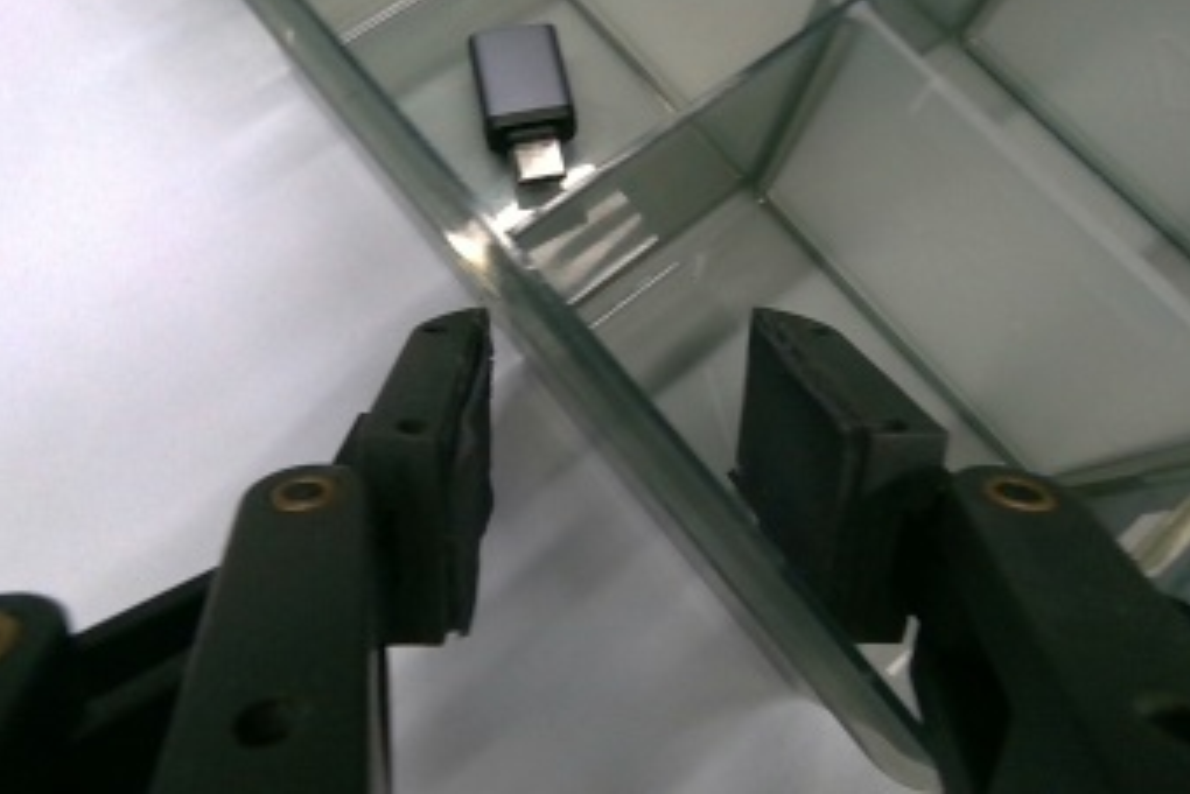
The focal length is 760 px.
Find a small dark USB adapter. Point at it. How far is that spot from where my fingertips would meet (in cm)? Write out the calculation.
Where the fingertips would meet: pixel (639, 417), depth: about 11.2 cm
Small dark USB adapter: pixel (526, 103), depth: about 11.6 cm
Forward = object depth - fingertip depth = 11.6 - 11.2 = 0.4 cm
Right of the fingertips: about -1.7 cm
Down from the fingertips: about -4.8 cm
Straight-line distance = sqrt(forward^2 + right^2 + down^2) = sqrt(0.4^2 + (-1.7)^2 + (-4.8)^2) = 5.1 cm
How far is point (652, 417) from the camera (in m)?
0.068
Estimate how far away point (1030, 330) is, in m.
0.092
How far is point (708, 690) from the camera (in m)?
0.102
